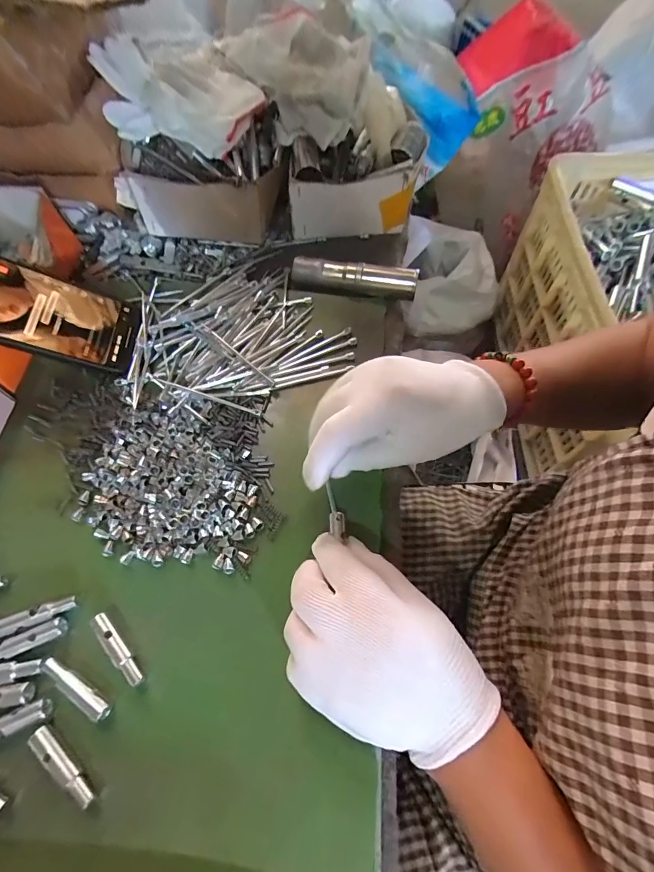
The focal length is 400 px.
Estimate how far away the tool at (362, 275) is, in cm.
39.0
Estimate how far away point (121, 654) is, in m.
0.252
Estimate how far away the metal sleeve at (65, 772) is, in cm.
23.0
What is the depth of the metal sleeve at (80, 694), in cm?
24.6
